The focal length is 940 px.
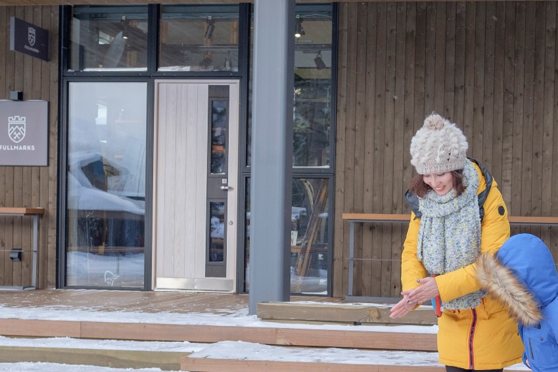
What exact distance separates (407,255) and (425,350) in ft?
6.32

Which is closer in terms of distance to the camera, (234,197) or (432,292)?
(432,292)

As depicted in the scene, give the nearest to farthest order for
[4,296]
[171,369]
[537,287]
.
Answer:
[537,287], [171,369], [4,296]

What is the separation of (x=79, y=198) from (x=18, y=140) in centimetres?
80

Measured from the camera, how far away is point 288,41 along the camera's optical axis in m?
6.57

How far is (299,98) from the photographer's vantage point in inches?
352

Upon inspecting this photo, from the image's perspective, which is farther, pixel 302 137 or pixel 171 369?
pixel 302 137

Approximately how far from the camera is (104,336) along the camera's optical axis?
611cm

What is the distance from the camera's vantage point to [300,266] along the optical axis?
8755mm

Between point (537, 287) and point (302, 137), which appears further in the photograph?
point (302, 137)

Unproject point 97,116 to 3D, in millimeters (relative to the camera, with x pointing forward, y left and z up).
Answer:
(9379, 1691, 642)

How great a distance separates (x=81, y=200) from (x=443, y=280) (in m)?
6.47

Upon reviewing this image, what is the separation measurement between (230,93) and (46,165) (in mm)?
1935

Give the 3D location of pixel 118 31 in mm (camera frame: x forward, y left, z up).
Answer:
(9430, 1491, 1456)

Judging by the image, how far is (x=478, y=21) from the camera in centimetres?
843

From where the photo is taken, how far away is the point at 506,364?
362 centimetres

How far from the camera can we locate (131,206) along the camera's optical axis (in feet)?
30.4

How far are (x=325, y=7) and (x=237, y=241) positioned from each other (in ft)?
7.57

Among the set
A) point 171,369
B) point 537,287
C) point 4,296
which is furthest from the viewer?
point 4,296

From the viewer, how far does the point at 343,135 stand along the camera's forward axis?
8715 mm

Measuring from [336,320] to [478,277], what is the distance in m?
2.71

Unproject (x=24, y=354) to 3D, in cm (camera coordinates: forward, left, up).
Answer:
(592, 152, -103)

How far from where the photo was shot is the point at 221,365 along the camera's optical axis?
532cm
